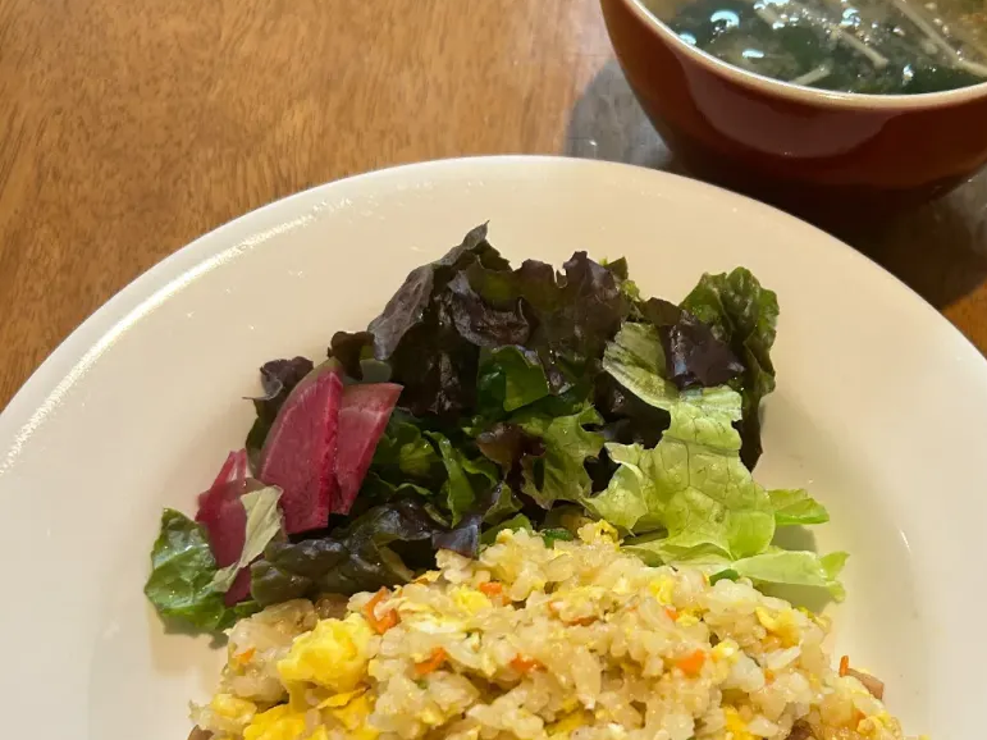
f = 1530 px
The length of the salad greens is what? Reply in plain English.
Measured end to end, the salad greens is approximately 14.3 cm.

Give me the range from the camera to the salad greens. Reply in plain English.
The camera sees the salad greens at a depth of 35.0 cm.

